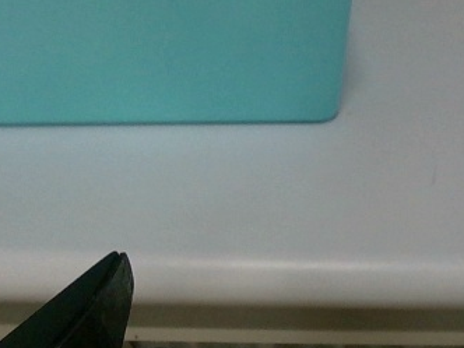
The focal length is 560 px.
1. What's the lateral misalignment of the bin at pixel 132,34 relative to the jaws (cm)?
9.4 cm left.
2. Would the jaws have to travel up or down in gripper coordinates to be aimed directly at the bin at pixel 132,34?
Down.
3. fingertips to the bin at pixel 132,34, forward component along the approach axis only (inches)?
7.9 in.
